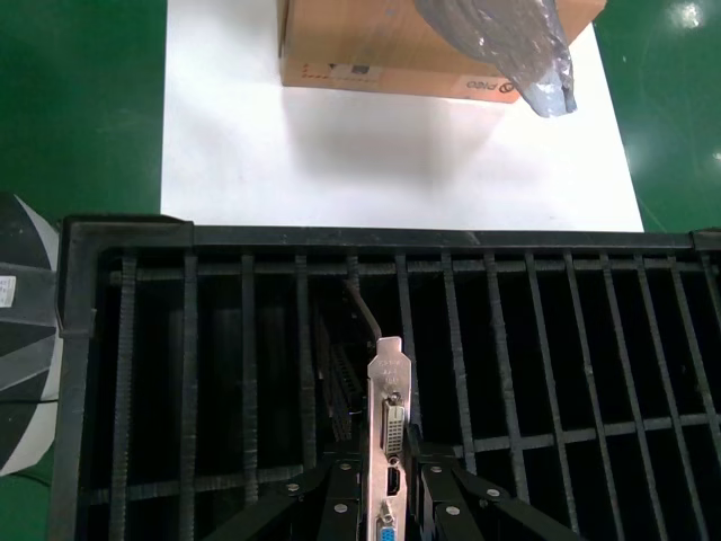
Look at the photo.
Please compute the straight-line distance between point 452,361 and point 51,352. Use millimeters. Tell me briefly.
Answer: roughly 762 mm
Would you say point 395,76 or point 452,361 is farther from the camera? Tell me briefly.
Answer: Point 395,76 is more distant.
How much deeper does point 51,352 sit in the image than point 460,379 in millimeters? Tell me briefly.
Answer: 436 mm behind.
